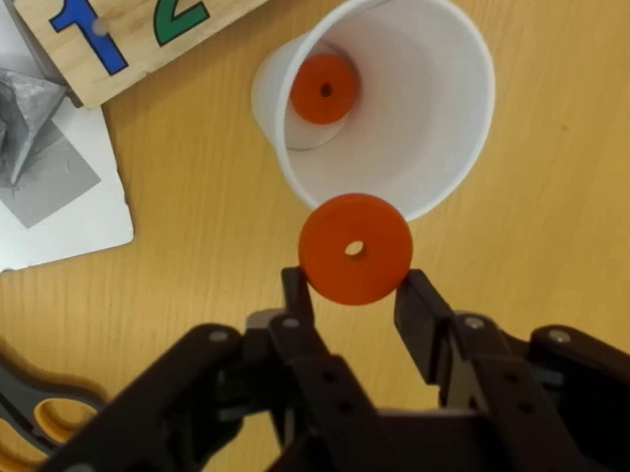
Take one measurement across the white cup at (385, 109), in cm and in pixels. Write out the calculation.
True span ~ 8.4 cm
Endpoints: (321, 20), (447, 196)
Apparent span = sqrt((447 - 321)**2 + (196 - 20)**2) = 216 px
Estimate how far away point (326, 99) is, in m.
0.27
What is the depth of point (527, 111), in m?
0.31
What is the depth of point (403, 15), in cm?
18.4
